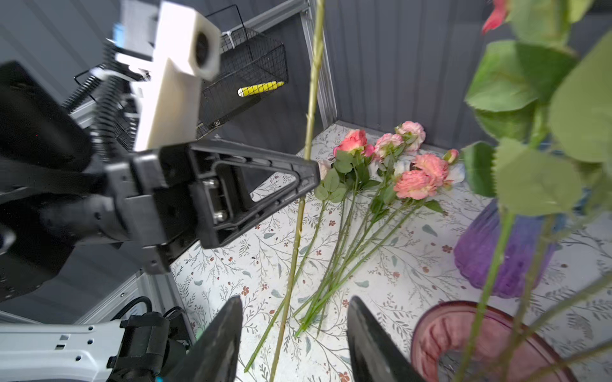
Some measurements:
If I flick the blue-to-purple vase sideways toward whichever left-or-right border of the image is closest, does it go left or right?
right
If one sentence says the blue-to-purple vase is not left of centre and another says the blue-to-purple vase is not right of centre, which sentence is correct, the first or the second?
the first
